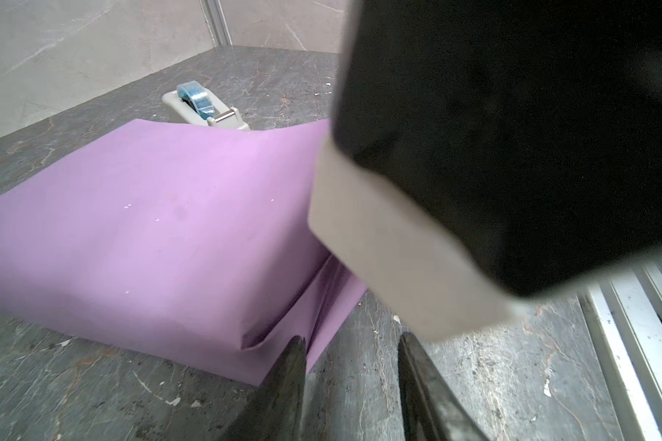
To tow the blue tape roll seen at (192, 92) closer to the centre of the photo, which side of it should the rope be tied to, right or left?
right

Seen from the wrist camera, should the robot steer its gripper left or right to approach the blue tape roll seen at (192, 92)?
left

